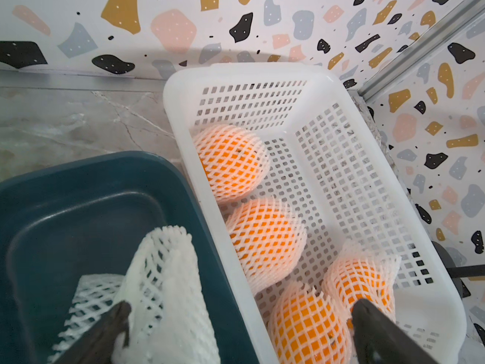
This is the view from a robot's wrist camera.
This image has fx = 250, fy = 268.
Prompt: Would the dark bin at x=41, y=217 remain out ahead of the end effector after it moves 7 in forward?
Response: nope

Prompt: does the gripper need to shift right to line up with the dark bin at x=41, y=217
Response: nope

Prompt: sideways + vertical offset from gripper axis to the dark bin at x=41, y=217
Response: left by 6.8 in, down by 1.8 in

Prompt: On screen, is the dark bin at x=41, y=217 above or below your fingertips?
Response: above

